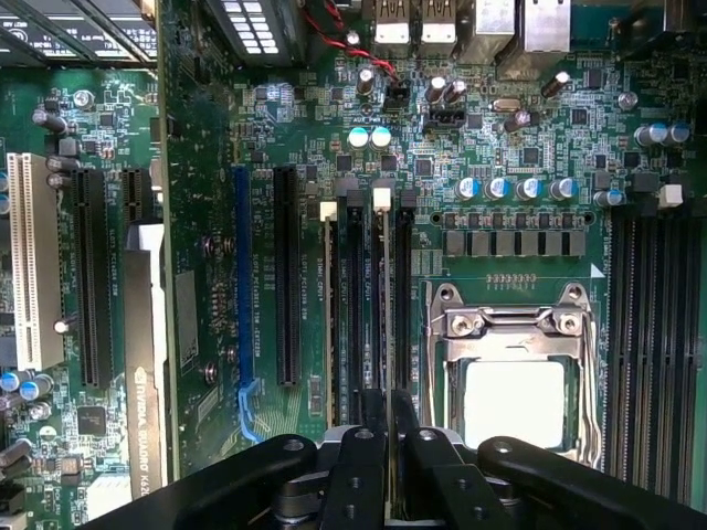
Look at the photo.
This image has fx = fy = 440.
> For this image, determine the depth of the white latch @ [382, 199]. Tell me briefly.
Relative to the camera, the white latch @ [382, 199] sits at a depth of 16.6 centimetres.
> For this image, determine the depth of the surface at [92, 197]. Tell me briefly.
Relative to the camera, the surface at [92, 197] sits at a depth of 17.6 centimetres.
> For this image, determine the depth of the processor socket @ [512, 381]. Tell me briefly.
Relative to the camera, the processor socket @ [512, 381] sits at a depth of 18.3 centimetres.
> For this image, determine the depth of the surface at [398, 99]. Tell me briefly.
Relative to the camera, the surface at [398, 99] sits at a depth of 17.2 centimetres.
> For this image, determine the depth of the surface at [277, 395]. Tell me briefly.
Relative to the camera, the surface at [277, 395] sits at a depth of 18.9 centimetres.
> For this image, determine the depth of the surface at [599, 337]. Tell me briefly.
Relative to the camera, the surface at [599, 337] sits at a depth of 19.0 centimetres.
